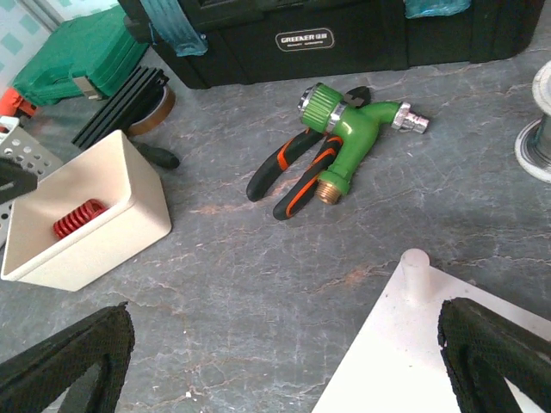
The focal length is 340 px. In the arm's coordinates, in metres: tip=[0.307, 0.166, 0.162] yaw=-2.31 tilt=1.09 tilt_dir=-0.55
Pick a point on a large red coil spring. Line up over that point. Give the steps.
Large red coil spring: pixel (92, 208)
Going straight down, the gripper lands at: (358, 376)
Gap right in the picture ≈ -0.268 m
Gap up in the picture ≈ 0.174 m
Picture right, in the arm's axes = (cos(yaw), sin(yaw)) = (cos(-2.31), sin(-2.31)) = (-0.674, -0.739)
Picture up, in the arm's axes = (-sin(yaw), cos(yaw)) = (0.739, -0.674)
Move = gap right × picture right + gap up × picture up = -0.268 × (-0.674, -0.739) + 0.174 × (0.739, -0.674) = (0.309, 0.081) m
Goal = tip + move = (0.307, 0.166) + (0.309, 0.081) = (0.616, 0.247) m
Distance to move = √(0.309² + 0.081²) = 0.319 m
Lined up before moving (within 0.02 m)? 0.319 ≥ 0.02, so no
